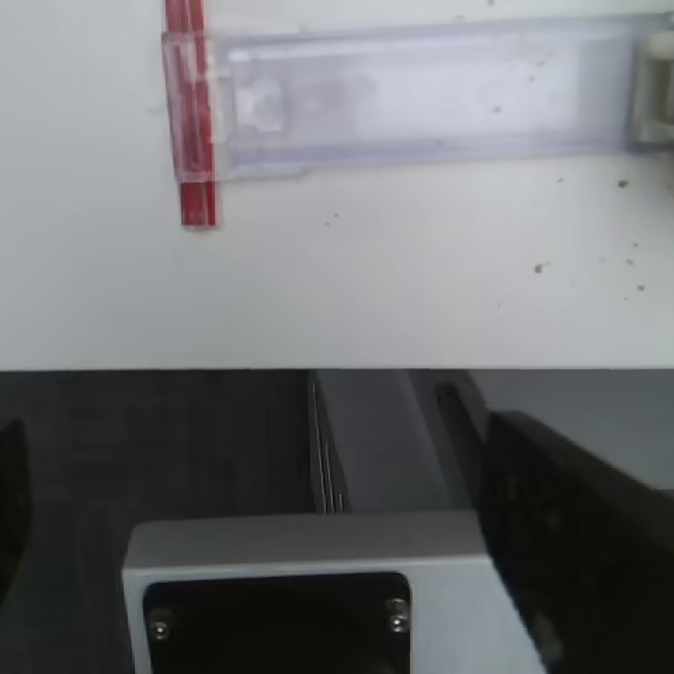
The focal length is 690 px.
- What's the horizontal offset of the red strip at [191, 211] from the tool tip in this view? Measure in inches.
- It's 0.7 in left.
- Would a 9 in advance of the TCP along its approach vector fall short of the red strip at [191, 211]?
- No.
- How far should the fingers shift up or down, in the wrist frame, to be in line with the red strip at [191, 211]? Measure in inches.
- Offset is 0.9 in up.
